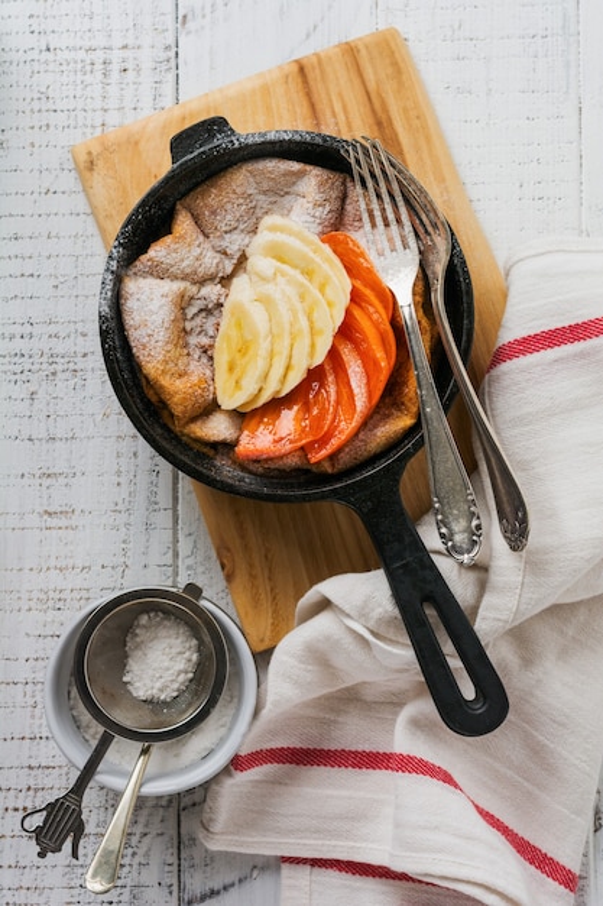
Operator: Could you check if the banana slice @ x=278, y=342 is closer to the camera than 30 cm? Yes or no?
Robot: No
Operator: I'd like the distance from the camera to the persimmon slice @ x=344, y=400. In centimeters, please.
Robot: The camera is 69.8 cm from the persimmon slice @ x=344, y=400.
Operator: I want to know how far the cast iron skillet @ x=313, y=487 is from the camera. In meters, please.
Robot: Its depth is about 0.707 m.
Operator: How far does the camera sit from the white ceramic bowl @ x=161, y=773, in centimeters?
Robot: 74.8 cm or so.
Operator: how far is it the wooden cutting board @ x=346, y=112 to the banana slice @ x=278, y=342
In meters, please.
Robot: They're about 0.148 m apart.
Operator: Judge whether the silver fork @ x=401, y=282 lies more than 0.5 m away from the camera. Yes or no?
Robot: Yes
